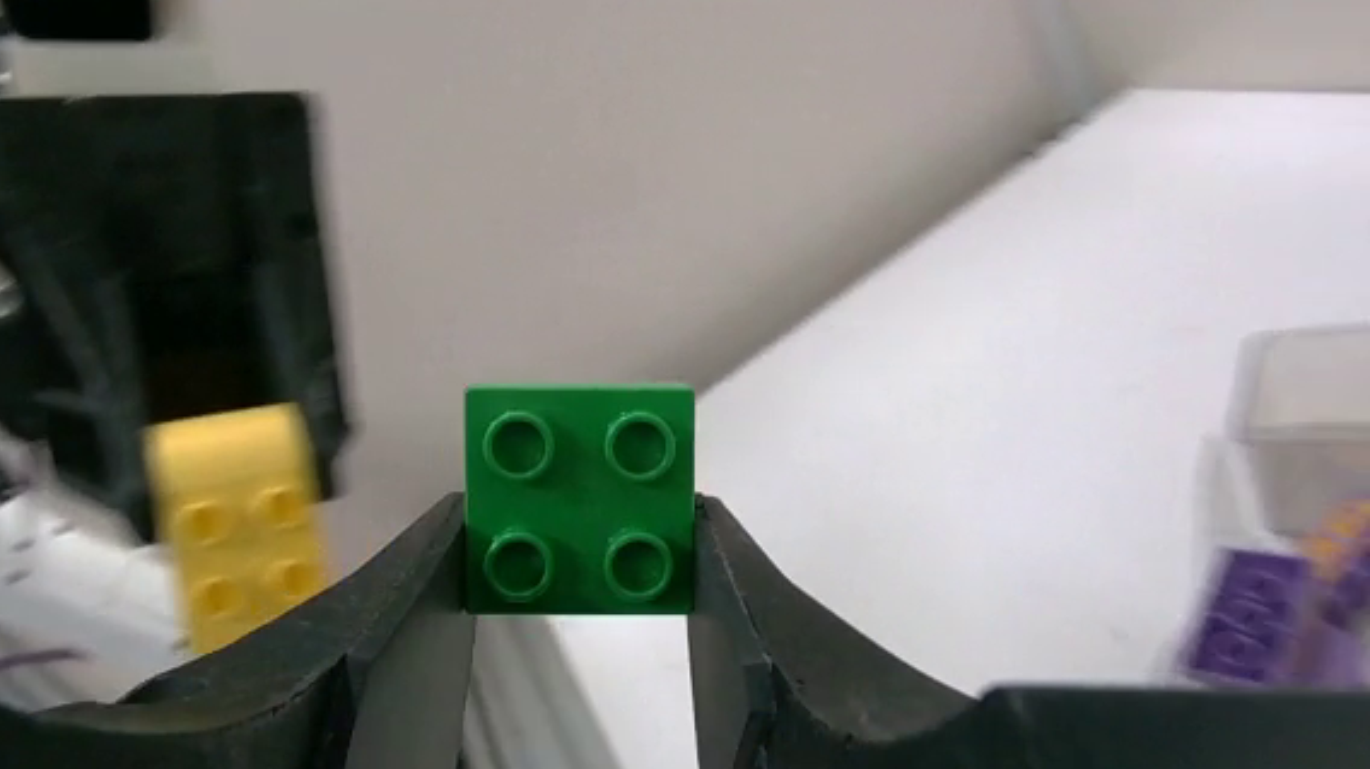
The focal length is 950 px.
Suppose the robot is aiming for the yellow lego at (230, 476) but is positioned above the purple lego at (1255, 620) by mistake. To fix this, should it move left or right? left
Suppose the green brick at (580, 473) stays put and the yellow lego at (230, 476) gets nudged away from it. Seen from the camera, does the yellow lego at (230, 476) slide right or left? left
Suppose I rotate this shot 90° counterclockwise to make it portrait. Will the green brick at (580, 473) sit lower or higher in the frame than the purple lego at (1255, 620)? lower
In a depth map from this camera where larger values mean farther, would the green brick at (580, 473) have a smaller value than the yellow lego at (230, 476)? yes
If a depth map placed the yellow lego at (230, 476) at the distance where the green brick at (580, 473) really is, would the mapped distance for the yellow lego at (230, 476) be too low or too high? too low
